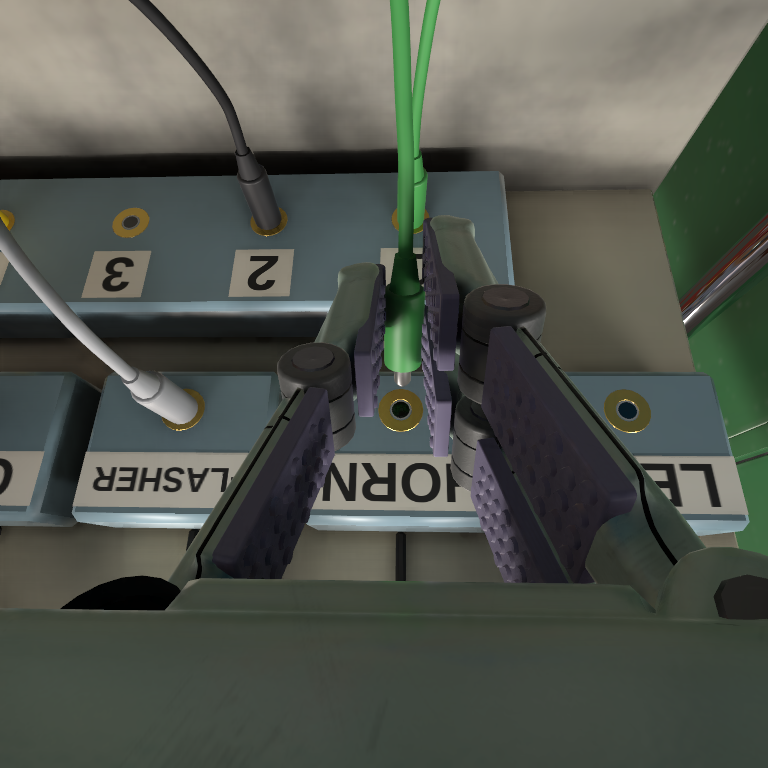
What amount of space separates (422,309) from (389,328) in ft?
0.04

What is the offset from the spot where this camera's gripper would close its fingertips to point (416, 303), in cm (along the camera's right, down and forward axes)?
(0.4, -0.5, 0.6)

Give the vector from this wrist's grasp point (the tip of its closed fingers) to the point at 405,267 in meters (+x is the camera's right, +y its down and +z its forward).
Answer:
(0.000, -0.014, 0.001)

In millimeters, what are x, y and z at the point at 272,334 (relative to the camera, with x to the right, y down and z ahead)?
(-52, -23, 222)

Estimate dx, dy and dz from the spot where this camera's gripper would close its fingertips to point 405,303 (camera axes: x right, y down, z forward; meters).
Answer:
(0.001, -0.005, 0.005)

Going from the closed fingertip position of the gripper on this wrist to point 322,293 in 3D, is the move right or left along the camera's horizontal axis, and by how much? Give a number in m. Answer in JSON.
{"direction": "left", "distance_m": 0.031}

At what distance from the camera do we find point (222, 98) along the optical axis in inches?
6.39

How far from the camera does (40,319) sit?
0.696ft

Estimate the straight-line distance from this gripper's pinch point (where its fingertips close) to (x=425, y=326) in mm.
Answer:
10

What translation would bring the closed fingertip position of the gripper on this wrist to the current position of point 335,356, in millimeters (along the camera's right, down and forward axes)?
(-15, 12, -32)

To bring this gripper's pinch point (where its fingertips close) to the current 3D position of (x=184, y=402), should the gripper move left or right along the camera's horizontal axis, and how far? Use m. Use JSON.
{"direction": "left", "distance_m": 0.078}

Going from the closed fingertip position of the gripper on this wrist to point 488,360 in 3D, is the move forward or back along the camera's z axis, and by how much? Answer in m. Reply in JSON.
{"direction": "back", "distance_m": 0.045}

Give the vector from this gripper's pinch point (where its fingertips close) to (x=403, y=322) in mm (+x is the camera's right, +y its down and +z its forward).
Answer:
(0, 0, 9)

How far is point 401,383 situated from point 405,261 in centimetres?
4.3

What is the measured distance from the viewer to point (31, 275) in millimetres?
121

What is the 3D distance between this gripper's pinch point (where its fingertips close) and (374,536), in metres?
0.10

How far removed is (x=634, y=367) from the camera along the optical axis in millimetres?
215

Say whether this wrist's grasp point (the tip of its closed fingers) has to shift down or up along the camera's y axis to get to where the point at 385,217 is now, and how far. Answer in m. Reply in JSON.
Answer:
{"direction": "up", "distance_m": 0.057}

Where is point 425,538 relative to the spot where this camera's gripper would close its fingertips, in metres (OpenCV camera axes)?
(0.011, 0.080, 0.062)
